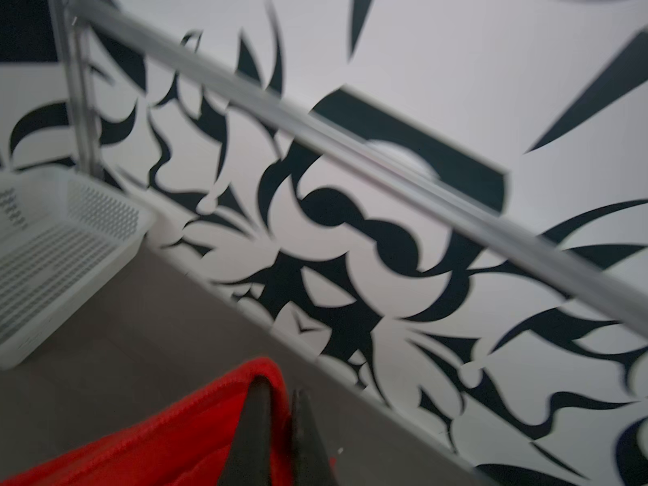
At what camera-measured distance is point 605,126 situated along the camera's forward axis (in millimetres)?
304

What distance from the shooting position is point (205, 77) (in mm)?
396

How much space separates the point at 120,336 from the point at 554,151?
0.680 metres

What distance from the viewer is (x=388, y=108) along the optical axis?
1.179 ft

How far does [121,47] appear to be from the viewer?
44.3 cm

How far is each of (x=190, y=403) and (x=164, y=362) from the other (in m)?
0.469

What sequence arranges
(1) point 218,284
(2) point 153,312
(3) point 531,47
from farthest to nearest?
(1) point 218,284 > (2) point 153,312 > (3) point 531,47

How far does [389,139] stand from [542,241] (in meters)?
0.224

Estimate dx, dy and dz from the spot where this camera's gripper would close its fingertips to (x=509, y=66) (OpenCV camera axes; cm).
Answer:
(20.0, -22.3, 21.1)

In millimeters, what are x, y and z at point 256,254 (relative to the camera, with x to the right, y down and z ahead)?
(-145, 22, 558)

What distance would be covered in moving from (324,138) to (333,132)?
15 millimetres

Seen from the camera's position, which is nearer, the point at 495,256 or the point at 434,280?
the point at 495,256

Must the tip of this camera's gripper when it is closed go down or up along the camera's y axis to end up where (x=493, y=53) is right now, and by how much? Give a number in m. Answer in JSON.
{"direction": "up", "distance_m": 0.236}

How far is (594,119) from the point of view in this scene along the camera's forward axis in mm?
304

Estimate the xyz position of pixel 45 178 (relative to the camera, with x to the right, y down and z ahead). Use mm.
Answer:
(-578, -126, 512)

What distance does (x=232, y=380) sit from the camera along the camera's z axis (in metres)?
0.085

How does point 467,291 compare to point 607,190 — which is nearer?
point 607,190

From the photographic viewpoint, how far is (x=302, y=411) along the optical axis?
0.255 feet

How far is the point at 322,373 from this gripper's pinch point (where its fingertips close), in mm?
523

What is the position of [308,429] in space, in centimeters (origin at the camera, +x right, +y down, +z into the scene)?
(-0.5, 4.6, 7.2)

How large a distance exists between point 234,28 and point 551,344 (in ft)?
2.046

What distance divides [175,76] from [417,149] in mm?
405

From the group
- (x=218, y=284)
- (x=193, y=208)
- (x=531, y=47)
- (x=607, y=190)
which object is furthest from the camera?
(x=218, y=284)

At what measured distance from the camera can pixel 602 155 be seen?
1.034ft

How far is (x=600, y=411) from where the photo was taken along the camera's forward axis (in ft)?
1.486

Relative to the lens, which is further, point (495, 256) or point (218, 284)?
point (218, 284)

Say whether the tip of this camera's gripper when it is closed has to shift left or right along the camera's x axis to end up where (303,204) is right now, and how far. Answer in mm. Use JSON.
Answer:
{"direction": "left", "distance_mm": 29}
